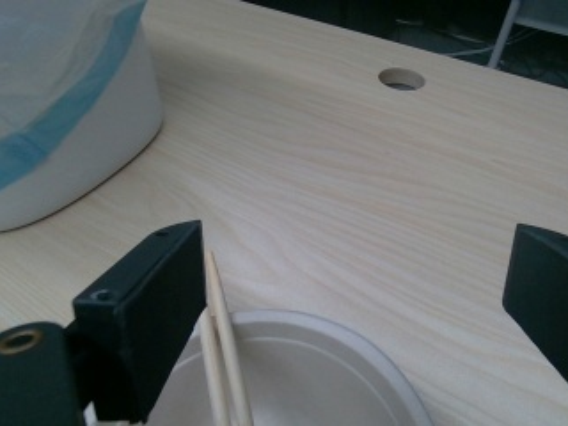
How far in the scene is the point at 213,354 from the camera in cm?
15.8

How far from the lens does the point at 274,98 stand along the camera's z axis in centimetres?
37.4

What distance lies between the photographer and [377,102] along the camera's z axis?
0.369m

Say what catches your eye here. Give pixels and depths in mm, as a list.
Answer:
- bowl (315, 373): 165 mm
- chopsticks (224, 355): 155 mm

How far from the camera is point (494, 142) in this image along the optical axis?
0.322 m

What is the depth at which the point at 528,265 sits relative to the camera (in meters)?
0.086

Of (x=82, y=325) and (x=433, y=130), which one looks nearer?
(x=82, y=325)

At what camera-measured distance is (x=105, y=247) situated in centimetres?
25.2

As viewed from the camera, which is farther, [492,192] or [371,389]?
[492,192]

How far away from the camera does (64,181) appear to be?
10.51 inches

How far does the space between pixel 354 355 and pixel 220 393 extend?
5.4 cm

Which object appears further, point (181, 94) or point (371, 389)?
point (181, 94)

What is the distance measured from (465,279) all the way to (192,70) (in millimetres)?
339

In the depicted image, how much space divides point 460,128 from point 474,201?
9.5 cm

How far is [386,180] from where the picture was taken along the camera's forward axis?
29.0 centimetres

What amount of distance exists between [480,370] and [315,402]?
0.089m

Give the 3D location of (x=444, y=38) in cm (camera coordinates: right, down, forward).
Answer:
(89.9, -97.9, 207.9)

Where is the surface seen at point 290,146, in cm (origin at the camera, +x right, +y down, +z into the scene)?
(0.6, -5.5, 32.2)
